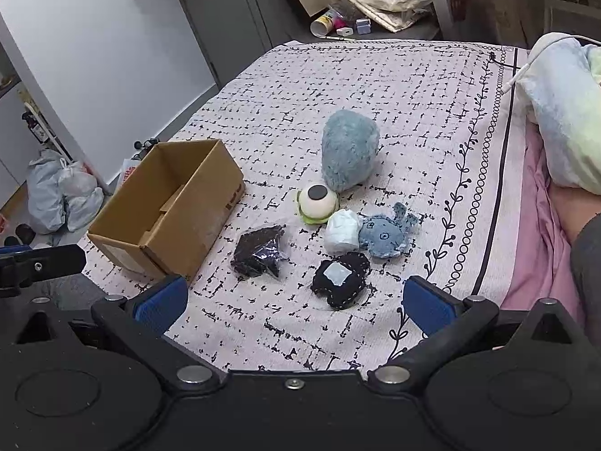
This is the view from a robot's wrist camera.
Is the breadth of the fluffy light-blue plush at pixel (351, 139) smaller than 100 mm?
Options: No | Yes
Yes
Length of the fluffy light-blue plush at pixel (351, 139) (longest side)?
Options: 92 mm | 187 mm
92 mm
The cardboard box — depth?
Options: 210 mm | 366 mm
366 mm
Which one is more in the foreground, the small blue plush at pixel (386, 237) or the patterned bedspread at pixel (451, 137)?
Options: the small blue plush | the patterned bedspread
the small blue plush
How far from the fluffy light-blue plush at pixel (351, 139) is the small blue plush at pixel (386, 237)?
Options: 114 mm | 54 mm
114 mm
